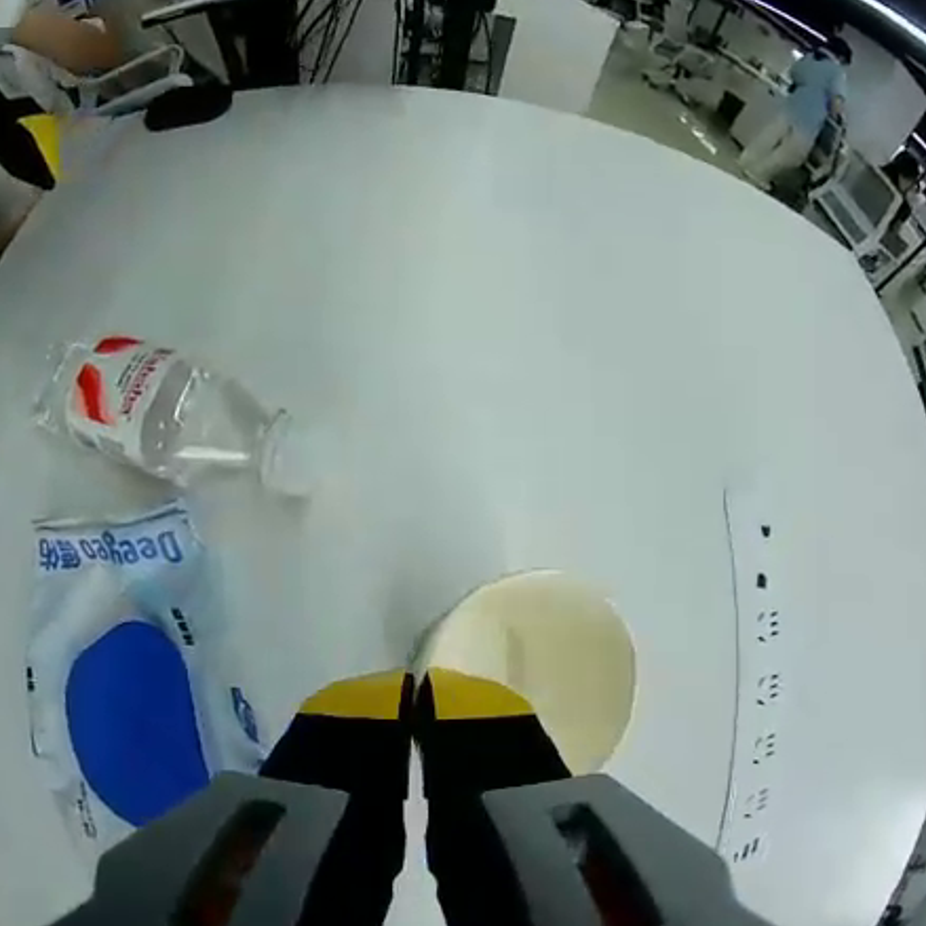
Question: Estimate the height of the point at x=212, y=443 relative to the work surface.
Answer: 4.0 cm

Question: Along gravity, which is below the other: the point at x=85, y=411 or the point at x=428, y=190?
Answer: The point at x=428, y=190

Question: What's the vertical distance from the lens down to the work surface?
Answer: 19.7 cm

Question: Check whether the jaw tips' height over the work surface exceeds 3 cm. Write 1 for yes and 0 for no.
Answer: 1

